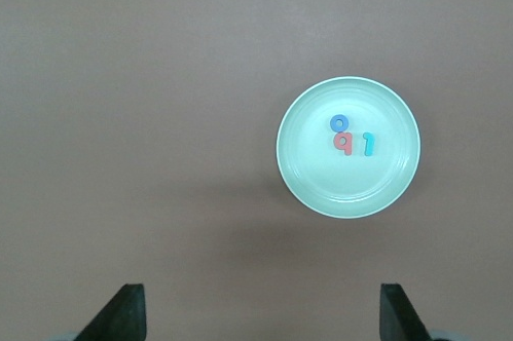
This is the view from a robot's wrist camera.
**The green plate at 349,140 width, in centimeters?**
19.5

**Depth reading at the green plate at 349,140, in centimeters?**
56.2

